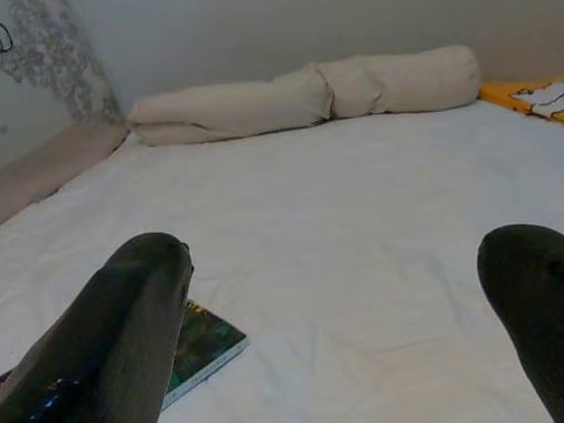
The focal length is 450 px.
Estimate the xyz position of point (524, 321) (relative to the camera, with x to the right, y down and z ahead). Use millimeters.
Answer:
(46, 21, 85)

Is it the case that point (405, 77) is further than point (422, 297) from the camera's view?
Yes

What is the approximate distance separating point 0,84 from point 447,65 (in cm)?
91.8

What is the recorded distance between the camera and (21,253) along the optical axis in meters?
0.665

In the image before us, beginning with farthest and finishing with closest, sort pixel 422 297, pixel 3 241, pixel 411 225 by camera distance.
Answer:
1. pixel 3 241
2. pixel 411 225
3. pixel 422 297

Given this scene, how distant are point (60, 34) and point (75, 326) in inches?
49.78

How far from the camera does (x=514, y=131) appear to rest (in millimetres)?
815

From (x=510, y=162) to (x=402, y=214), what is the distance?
23.6cm

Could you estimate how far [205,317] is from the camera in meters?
0.433

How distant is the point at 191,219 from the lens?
2.206 feet

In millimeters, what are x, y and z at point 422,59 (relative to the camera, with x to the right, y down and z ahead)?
(317, -341, 1022)

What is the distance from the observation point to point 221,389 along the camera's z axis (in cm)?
35.3

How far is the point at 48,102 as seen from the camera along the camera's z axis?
1038mm

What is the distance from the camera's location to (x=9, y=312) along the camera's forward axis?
0.514 m

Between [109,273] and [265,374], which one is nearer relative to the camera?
[109,273]

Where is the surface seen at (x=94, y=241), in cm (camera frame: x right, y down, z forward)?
(-26.6, 4.3, 66.0)

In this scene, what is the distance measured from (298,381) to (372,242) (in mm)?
226

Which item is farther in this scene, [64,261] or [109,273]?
[64,261]

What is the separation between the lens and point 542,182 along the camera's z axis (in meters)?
0.608

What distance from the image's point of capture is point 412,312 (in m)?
0.404

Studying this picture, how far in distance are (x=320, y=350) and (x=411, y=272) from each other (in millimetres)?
143

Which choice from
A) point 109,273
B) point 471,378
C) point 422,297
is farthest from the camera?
point 422,297

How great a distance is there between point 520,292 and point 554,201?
558 millimetres
